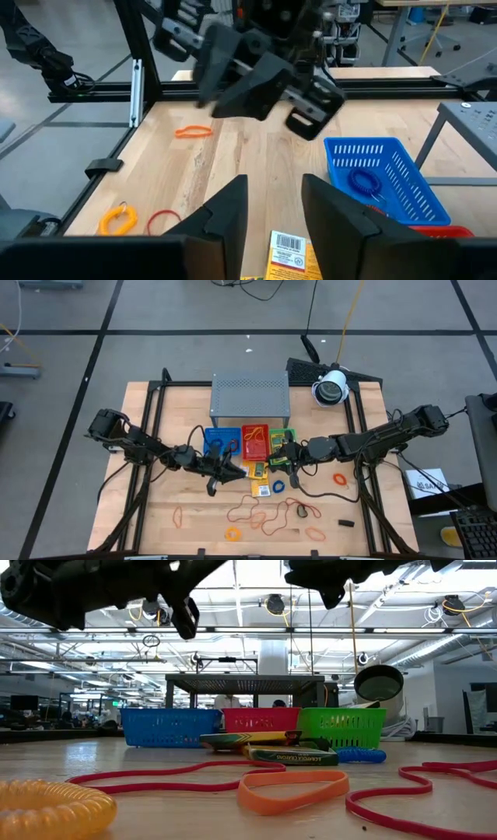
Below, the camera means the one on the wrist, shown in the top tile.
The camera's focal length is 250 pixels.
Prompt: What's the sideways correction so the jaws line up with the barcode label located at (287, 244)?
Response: 35 mm to the right, roughly.

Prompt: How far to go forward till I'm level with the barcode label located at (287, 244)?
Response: Close to 144 mm.

